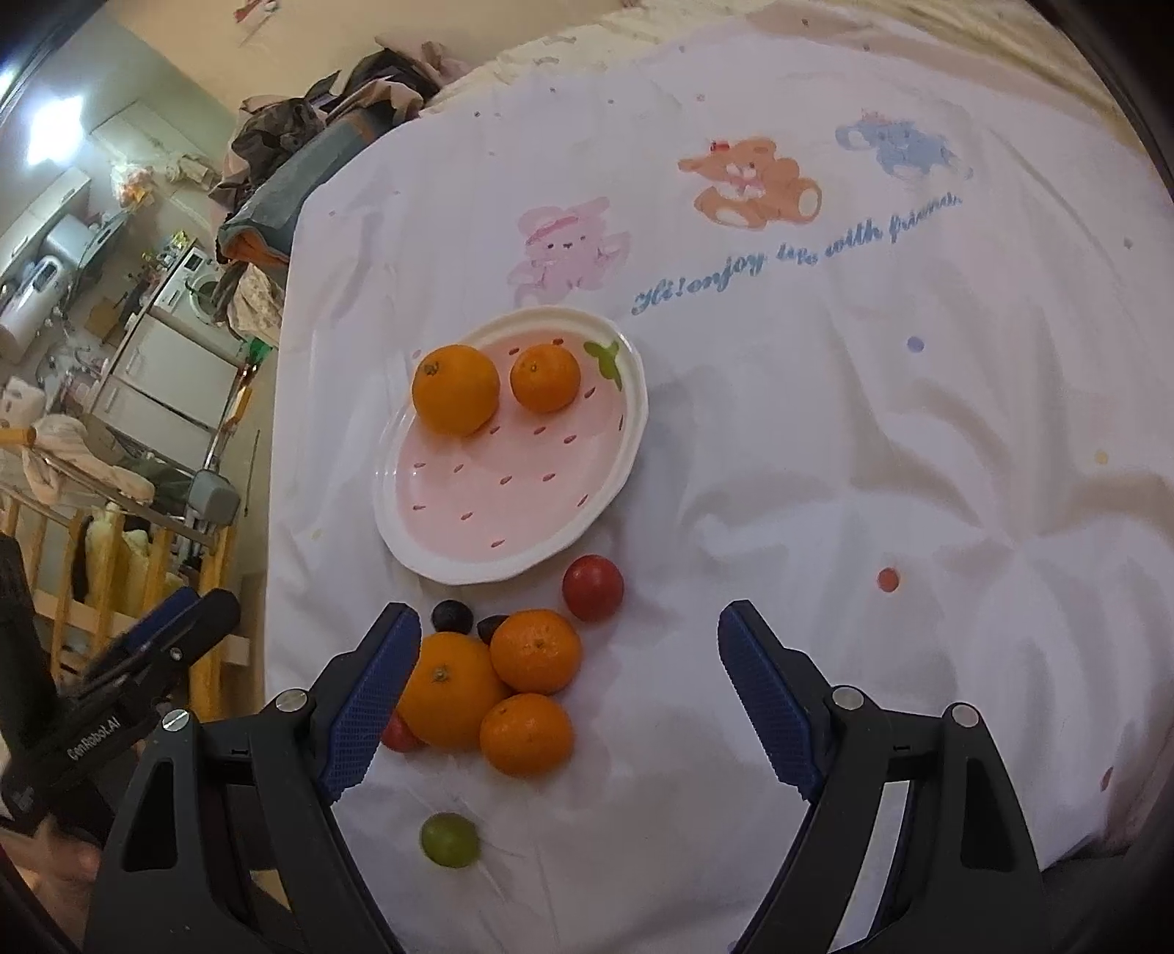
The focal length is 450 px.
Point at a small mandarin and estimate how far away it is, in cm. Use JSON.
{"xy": [545, 376], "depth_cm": 26.9}
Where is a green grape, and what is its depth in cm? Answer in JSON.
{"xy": [450, 839], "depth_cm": 17.0}
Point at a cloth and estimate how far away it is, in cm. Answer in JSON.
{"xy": [880, 439], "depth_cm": 18.1}
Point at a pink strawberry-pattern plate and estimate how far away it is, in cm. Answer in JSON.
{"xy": [469, 514], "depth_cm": 28.7}
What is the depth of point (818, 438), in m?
0.199
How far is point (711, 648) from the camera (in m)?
0.184
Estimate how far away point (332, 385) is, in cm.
38.7
